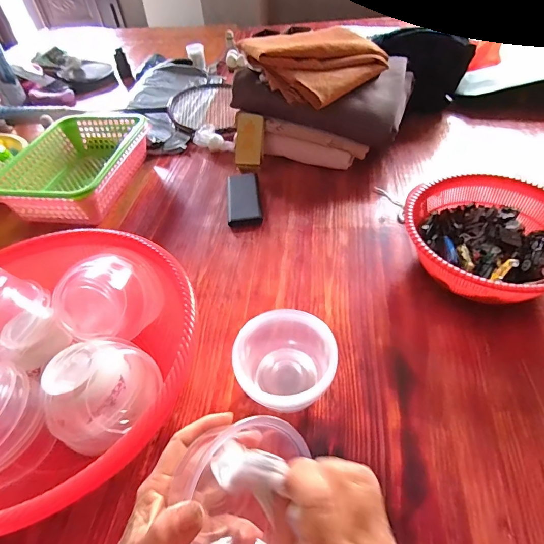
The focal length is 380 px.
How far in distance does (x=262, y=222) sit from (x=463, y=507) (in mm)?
497

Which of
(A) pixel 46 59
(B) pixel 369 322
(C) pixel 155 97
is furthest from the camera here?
(A) pixel 46 59

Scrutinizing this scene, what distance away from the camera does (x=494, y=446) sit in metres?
0.42

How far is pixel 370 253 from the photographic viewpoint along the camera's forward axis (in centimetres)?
62.0

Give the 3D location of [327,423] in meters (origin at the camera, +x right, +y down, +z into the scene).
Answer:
(0.065, 0.177, 0.442)

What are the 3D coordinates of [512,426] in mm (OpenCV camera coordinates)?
(273, 175, 428)

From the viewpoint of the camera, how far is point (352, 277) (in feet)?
1.93

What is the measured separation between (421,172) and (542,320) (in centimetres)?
38.0

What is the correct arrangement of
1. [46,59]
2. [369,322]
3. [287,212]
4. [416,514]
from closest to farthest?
[416,514] → [369,322] → [287,212] → [46,59]

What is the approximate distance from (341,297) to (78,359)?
1.163 feet

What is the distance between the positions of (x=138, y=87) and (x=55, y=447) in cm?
104.2

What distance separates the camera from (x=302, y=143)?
2.582 ft

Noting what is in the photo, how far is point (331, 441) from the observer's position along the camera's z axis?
0.43 meters

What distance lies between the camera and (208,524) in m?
0.31

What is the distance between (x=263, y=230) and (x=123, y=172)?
0.33 m

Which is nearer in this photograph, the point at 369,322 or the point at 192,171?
the point at 369,322

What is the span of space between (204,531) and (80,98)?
51.00 inches

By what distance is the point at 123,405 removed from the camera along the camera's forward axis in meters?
0.41

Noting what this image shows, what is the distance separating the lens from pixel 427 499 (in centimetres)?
38.8

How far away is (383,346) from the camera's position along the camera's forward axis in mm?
504

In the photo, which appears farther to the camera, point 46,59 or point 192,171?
point 46,59

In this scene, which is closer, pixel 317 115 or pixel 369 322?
pixel 369 322

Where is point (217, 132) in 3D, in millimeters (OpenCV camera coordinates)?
(-128, -328, 886)
